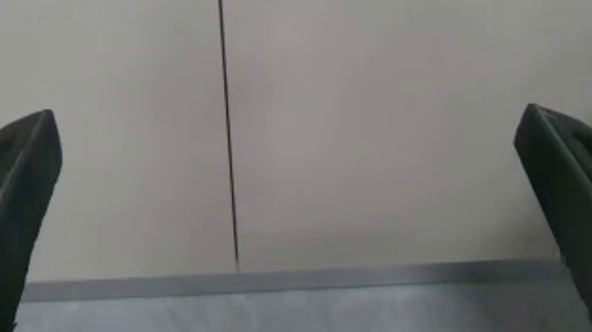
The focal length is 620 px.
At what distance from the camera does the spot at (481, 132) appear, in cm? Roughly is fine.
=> Approx. 69 cm.
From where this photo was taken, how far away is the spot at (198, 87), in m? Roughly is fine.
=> Approx. 0.62 m.
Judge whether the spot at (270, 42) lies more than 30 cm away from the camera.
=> Yep.
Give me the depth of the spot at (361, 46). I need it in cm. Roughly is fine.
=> Approx. 60 cm.
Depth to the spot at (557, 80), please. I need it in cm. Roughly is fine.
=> Approx. 65 cm.
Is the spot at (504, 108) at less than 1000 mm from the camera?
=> Yep.
